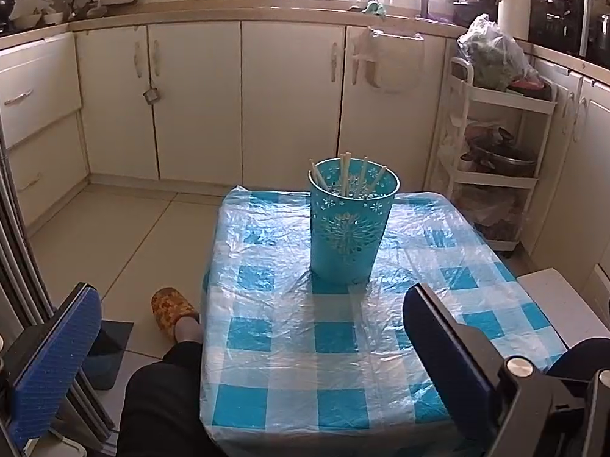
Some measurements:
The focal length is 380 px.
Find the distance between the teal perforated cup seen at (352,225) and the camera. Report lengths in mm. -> 476
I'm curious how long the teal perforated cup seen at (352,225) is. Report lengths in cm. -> 19.8
